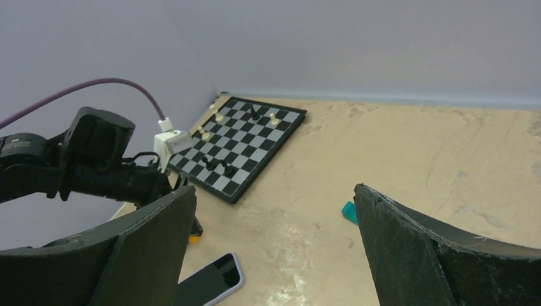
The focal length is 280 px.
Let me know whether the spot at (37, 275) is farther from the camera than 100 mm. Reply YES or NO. NO
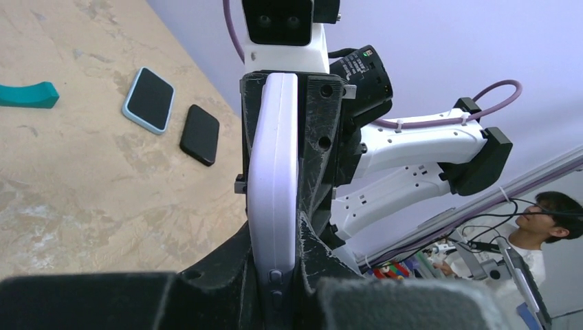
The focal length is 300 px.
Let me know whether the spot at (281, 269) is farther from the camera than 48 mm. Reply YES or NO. YES
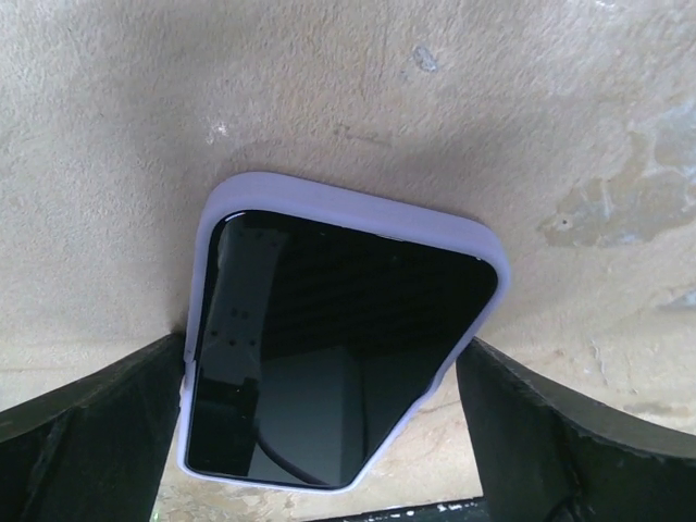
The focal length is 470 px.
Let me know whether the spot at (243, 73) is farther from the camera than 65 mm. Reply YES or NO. YES
